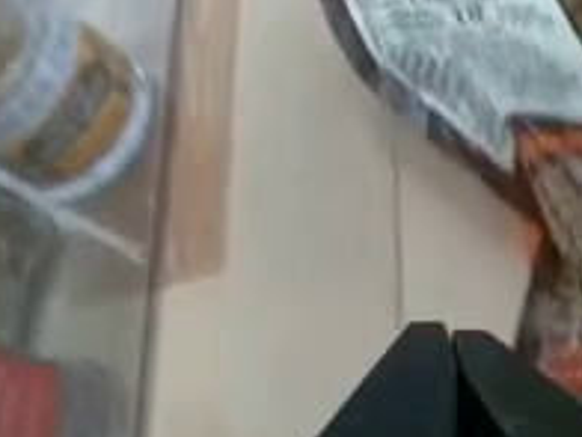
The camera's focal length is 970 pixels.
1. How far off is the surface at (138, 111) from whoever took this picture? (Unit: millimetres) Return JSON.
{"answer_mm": 239}
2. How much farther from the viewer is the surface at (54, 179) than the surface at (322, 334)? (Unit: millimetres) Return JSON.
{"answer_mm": 36}
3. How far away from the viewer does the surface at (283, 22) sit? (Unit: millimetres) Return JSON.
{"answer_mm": 240}
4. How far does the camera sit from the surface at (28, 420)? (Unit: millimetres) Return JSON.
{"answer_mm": 187}
